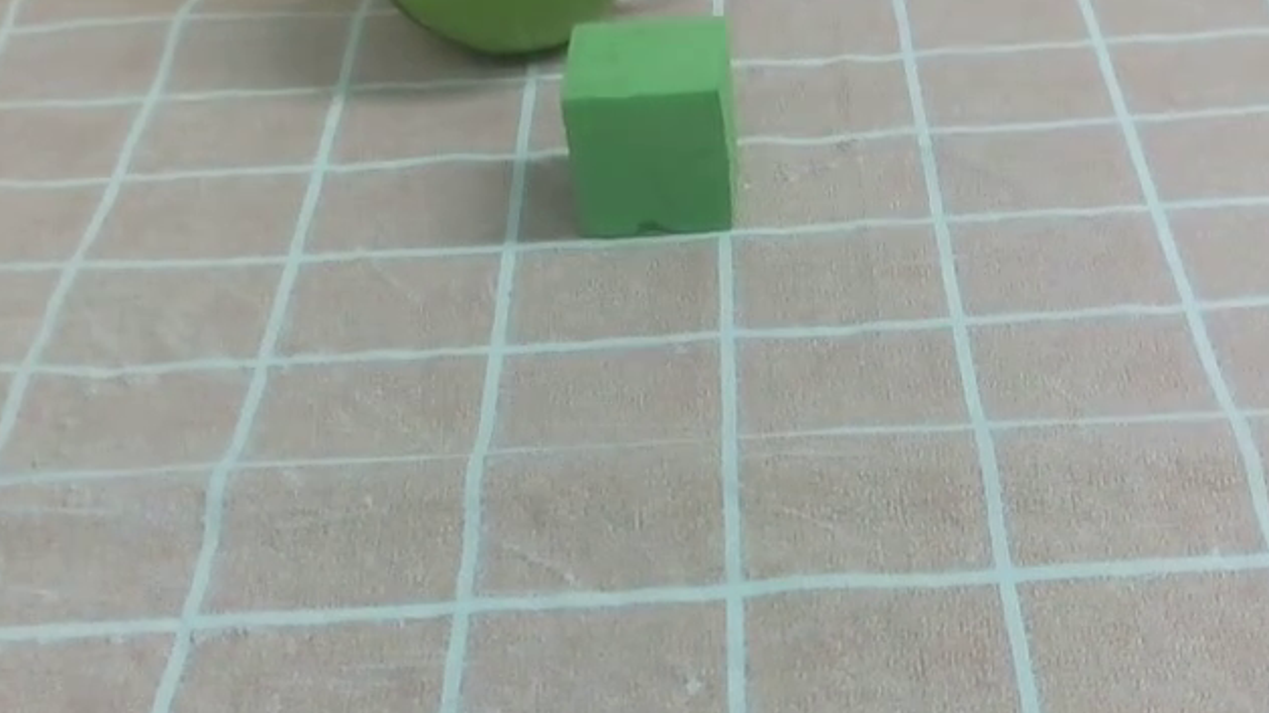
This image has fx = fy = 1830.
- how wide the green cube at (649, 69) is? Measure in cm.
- ~3.7 centimeters
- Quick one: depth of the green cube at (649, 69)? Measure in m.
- ~0.405 meters
